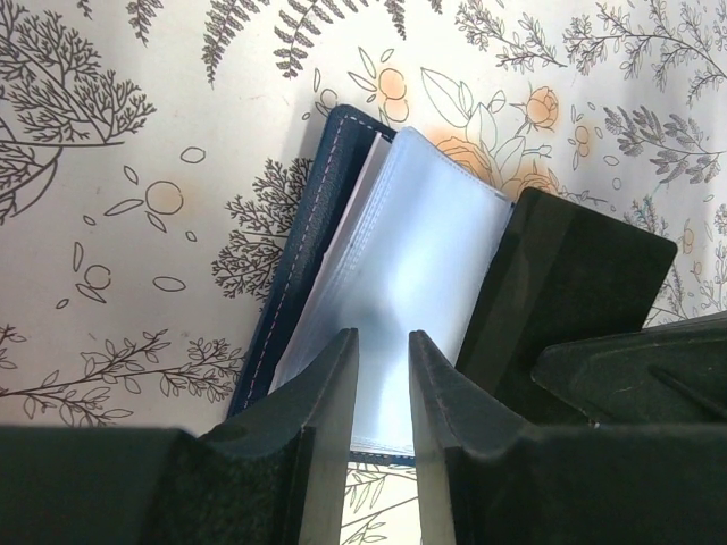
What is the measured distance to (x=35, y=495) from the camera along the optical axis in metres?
0.031

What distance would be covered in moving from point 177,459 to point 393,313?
12.2 centimetres

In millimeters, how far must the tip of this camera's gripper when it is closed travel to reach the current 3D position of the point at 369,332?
6

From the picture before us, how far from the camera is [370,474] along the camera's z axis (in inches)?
6.45

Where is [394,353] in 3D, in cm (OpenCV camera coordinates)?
(1.0, 2.6, 15.9)

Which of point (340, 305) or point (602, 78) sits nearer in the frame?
point (340, 305)

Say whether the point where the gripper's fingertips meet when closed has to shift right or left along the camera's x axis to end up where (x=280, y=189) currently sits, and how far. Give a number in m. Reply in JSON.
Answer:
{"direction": "left", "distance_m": 0.031}

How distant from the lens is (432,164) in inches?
5.96

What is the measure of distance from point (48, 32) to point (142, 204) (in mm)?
44

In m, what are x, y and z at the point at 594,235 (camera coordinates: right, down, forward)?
(0.077, -0.012, 0.157)

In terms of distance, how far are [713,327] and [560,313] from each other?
46mm

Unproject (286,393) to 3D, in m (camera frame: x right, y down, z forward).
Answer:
(-0.015, 0.023, 0.095)

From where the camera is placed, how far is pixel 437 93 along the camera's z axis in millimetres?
171

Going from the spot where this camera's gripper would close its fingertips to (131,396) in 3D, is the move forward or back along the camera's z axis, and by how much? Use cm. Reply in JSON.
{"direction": "back", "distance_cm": 2.0}

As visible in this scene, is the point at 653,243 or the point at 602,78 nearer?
the point at 653,243

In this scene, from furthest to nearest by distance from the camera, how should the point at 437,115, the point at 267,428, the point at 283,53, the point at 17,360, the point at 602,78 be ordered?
the point at 602,78 > the point at 437,115 > the point at 283,53 > the point at 17,360 > the point at 267,428

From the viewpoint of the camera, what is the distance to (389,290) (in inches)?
6.02

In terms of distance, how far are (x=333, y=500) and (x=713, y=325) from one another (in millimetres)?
129

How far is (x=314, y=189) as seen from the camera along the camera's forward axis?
144 millimetres

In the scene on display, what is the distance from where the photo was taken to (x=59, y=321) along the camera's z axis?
121 mm

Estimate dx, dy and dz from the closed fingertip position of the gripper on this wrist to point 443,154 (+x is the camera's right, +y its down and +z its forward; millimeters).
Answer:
(20, -59, 11)

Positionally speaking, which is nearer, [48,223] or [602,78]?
[48,223]

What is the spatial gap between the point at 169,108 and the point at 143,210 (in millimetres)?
28

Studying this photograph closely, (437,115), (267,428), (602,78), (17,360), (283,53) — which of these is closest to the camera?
(267,428)

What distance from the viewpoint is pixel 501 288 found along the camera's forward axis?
0.548ft

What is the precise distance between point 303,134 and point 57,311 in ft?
0.263

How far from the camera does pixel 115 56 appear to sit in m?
0.124
